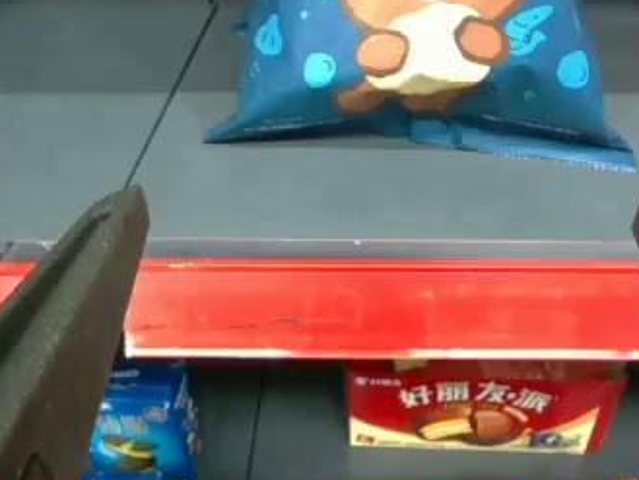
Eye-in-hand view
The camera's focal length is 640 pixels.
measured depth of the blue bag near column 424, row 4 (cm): 26.5
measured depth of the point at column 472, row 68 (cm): 26.9
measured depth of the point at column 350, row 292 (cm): 25.8
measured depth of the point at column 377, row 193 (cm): 28.7
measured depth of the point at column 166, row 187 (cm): 29.5
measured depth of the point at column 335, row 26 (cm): 27.5
